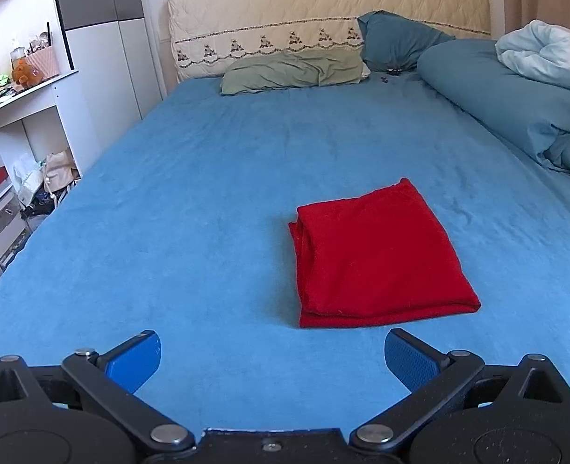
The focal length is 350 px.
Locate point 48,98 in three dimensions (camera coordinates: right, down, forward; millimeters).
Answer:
(-788, -470, 913)

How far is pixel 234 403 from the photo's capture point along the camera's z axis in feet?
1.055

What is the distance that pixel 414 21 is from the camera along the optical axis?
1.478 m

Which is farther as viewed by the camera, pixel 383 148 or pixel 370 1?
pixel 370 1

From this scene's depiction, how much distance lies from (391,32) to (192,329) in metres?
1.667

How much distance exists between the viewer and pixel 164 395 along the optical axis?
334 millimetres

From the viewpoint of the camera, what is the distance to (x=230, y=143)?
929mm

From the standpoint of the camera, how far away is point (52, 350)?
0.386 metres

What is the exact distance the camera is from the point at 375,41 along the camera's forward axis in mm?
1506

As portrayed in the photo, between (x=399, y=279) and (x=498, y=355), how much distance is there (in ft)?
0.550

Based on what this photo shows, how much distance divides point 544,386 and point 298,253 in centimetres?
44.1

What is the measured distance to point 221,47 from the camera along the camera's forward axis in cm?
169.1

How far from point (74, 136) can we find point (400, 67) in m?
1.452

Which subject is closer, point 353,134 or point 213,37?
point 353,134

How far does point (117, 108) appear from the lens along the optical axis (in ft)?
4.518

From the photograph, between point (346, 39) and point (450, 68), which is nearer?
point (450, 68)

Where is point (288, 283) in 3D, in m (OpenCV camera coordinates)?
(0.004, 0.069, 0.464)

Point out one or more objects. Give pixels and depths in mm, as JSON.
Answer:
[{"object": "red garment", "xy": [379, 257], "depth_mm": 482}, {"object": "headboard", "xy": [323, 18], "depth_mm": 1573}, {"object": "blue bed sheet", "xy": [192, 210], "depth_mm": 649}, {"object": "blue pillow", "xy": [402, 39], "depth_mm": 1453}]
